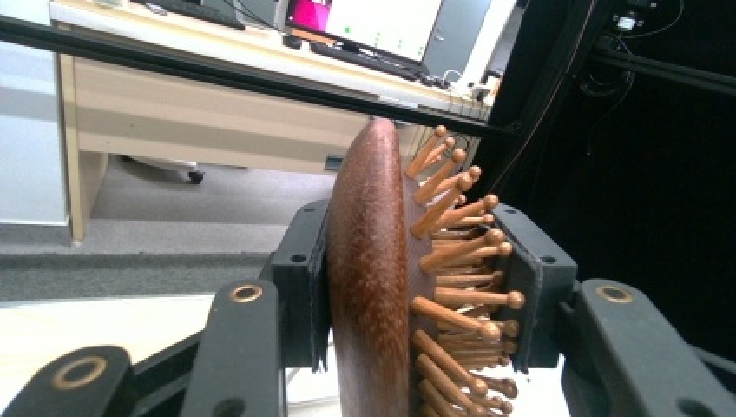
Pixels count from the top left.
Looking through the camera, the surface at (492,32) is about 4435 millimetres away.
In the depth comparison of the surface at (667,193) and the surface at (294,270), the closer one is the surface at (294,270).
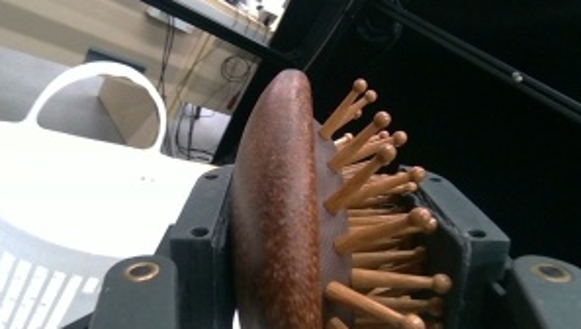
Looking through the camera, the surface at (288,22) is about 1435 millimetres away.
In the depth comparison of the surface at (364,55) and the surface at (480,51), the closer one is the surface at (480,51).
